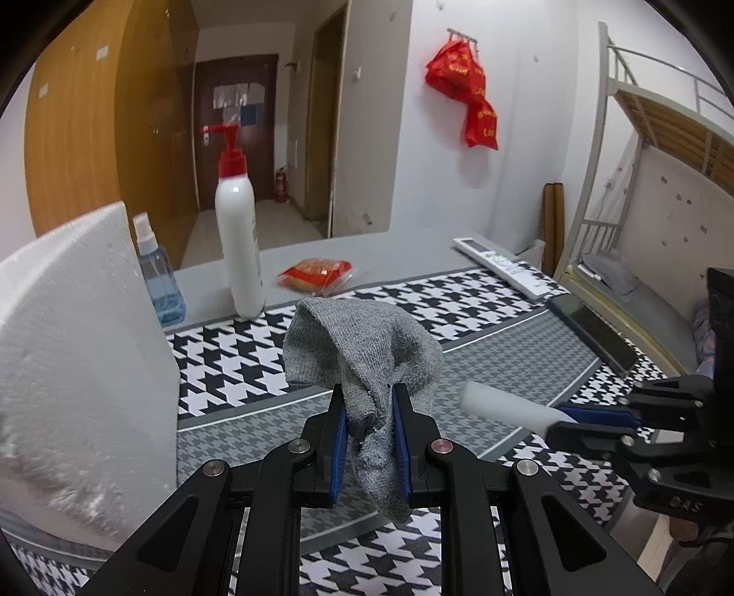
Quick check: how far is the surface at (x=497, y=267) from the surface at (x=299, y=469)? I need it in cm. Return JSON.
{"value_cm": 40.9}
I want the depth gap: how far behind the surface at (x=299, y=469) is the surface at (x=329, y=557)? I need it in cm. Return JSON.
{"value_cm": 4.8}
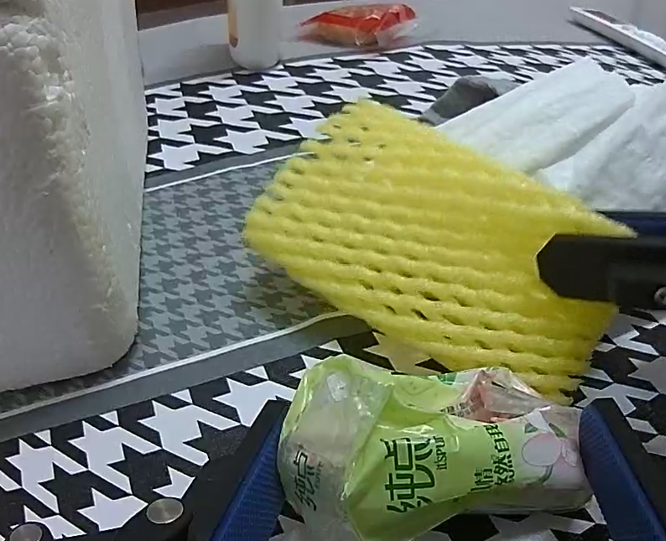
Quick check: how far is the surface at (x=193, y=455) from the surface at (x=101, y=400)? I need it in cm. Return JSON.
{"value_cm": 3.8}
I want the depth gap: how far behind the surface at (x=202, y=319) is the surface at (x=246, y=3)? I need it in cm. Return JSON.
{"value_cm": 12.7}
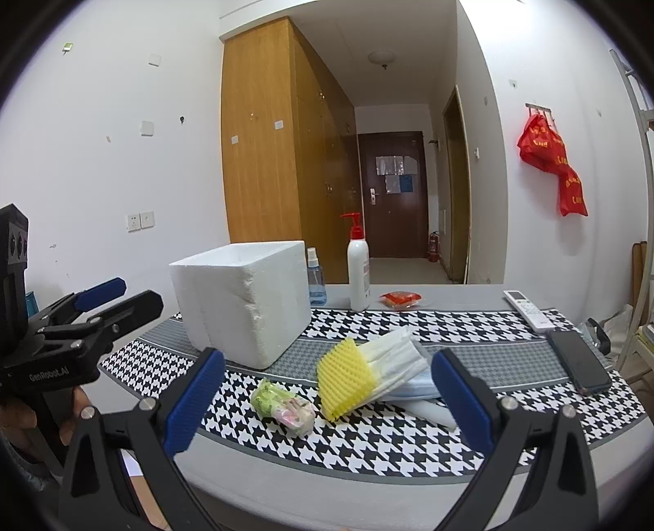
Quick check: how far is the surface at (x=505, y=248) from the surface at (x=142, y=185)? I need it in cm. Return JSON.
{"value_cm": 203.0}
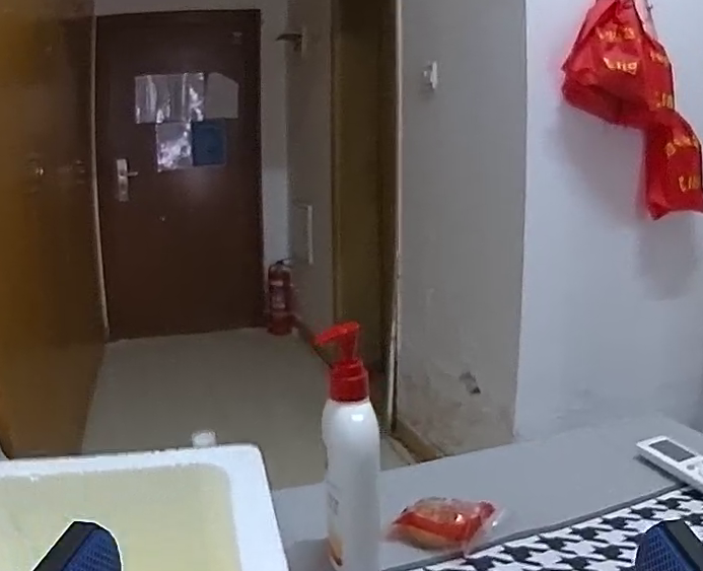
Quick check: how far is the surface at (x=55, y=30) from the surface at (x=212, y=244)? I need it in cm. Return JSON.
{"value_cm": 191.5}
